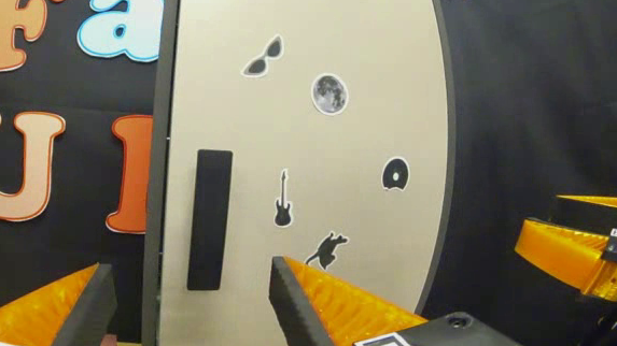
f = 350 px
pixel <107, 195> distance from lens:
0.648 m
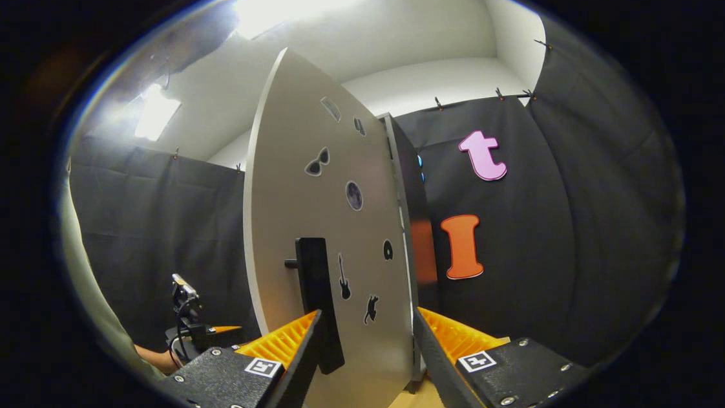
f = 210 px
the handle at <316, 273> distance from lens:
0.160 m
